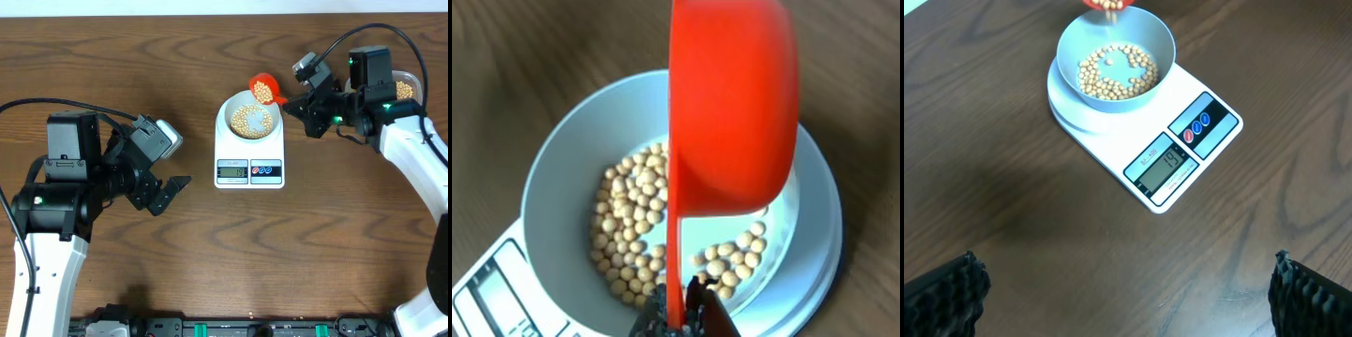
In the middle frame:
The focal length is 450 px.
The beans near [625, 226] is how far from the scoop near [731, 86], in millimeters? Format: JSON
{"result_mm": 135}
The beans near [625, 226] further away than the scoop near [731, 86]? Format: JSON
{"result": true}
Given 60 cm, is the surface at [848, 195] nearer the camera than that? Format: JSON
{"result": true}
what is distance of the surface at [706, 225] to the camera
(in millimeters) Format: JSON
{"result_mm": 217}
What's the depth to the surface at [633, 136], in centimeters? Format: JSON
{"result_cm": 23.7}
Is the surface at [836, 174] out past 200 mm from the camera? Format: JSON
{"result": true}
